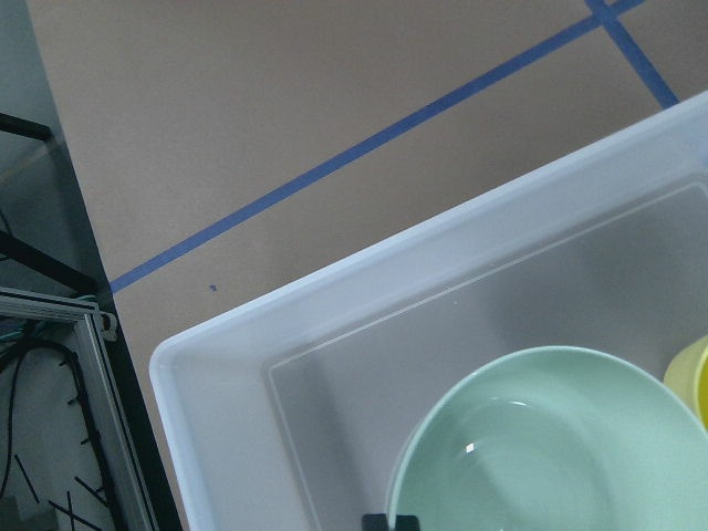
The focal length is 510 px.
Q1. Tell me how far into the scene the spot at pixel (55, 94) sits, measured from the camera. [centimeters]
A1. It's roughly 44.6 cm from the lens.

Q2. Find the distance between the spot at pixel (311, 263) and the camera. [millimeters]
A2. 352 mm, roughly.

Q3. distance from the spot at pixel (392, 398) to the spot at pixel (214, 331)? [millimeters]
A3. Close to 122 mm.

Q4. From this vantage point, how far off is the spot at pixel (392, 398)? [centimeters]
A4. About 31.8 cm from the camera.

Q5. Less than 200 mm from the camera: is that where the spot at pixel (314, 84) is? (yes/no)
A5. No

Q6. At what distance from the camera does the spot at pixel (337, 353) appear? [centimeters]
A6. It's 33.4 cm away.

